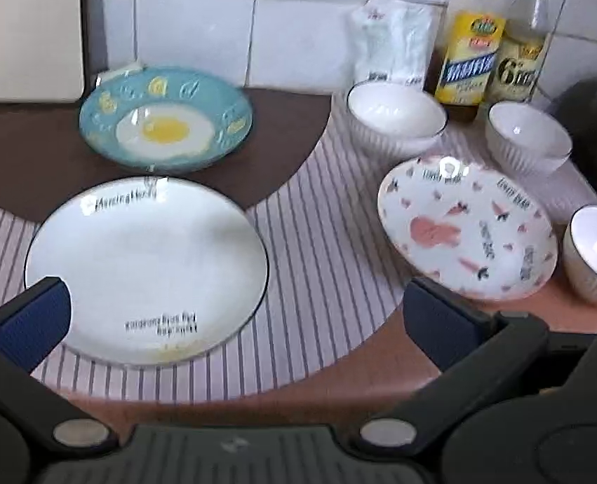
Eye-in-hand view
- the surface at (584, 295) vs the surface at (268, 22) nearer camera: the surface at (584, 295)
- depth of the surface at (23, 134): 549 mm
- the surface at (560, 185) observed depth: 634 mm
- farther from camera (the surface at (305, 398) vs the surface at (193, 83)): the surface at (193, 83)
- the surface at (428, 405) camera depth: 74 mm
